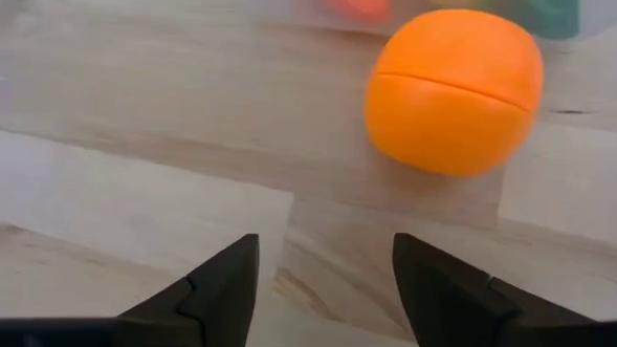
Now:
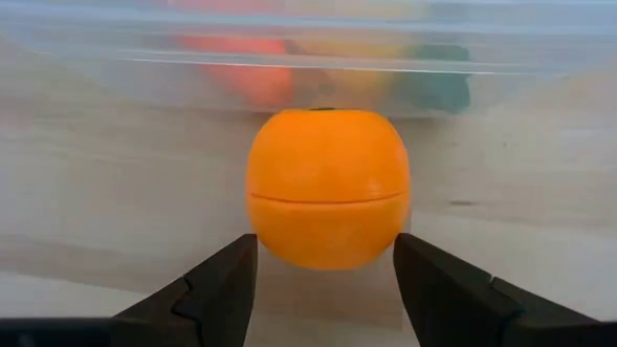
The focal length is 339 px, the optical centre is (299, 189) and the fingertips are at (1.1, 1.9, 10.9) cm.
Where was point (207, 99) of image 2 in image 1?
[320, 15]
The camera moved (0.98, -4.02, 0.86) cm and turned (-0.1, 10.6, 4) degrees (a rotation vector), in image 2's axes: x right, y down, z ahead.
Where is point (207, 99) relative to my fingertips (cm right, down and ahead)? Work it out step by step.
In image 1: (320, 15)
Lens distortion: small
With the camera's turn undone = (320, 15) rotated by (0.1, -10.6, -4) degrees = (245, 14)
Parallax in y = 14 - 99 = -85 px
Pixels from centre = 14 - 189 = -175 px
Depth = (focal length · move down - pixels from centre · move ahead) / parallax = (339 · (-4.02) - (-175) · 0.86) / (-85) = (-1362.78 - (-150.5)) / (-85) = -1212.28 / (-85) = 14.3 cm
Right of the camera = (x - centre x) · depth / focal length = (207 - 299) · 14.3 / 339 = -3.9 cm
Down from the camera = (y - centre y) · depth / focal length = (99 - 189) · 14.3 / 339 = -3.8 cm
From the fingertips = (right, down, depth) - fingertips = (-3.9, -3.8, 14.3) - (1.1, 1.9, 10.9) = (-5.0, -5.7, 3.4) cm
Would closing now pinch that exact spot? no
